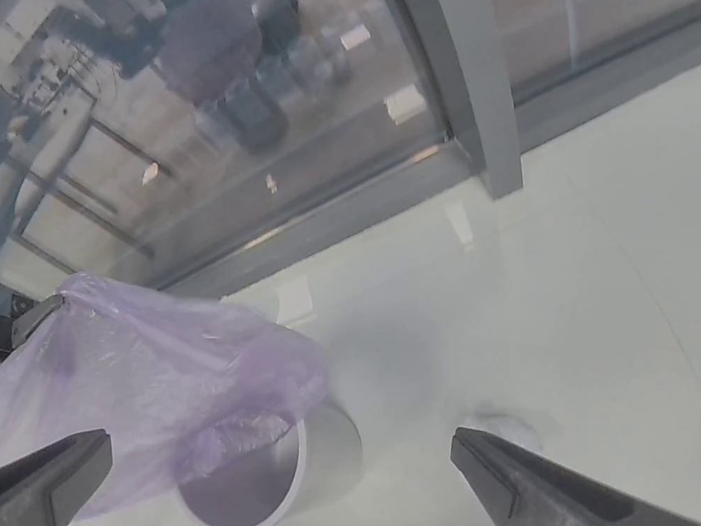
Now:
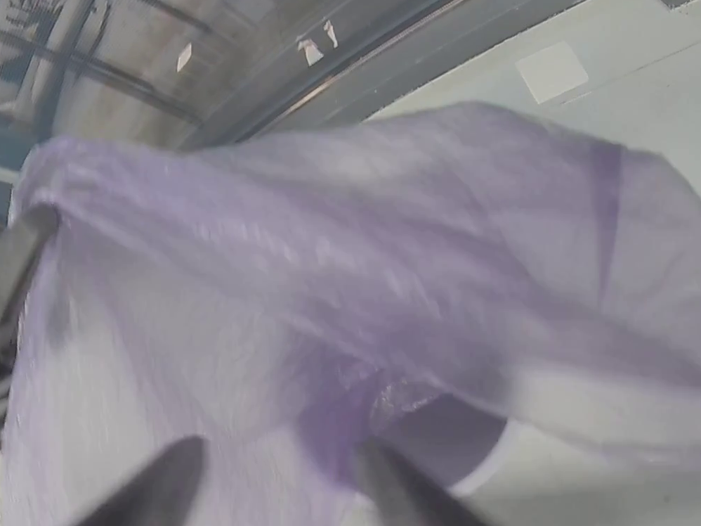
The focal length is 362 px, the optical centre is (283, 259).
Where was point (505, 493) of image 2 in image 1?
out of view
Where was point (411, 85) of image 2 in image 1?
[301, 251]
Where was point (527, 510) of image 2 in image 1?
out of view
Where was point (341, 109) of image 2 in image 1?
[250, 264]
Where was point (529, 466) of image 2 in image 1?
out of view
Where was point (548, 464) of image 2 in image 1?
out of view
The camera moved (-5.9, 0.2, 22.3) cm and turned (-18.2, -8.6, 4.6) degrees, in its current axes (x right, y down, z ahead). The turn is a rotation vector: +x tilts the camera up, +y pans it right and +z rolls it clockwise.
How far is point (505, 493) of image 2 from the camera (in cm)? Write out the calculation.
Same point in image 1: out of view, so can't triangulate
Estimated depth ≈ 33.2 cm
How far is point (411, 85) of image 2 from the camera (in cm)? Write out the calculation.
Same point in image 1: (301, 251)
Lens distortion: too large to triangulate
Estimated depth ≈ 53.5 cm
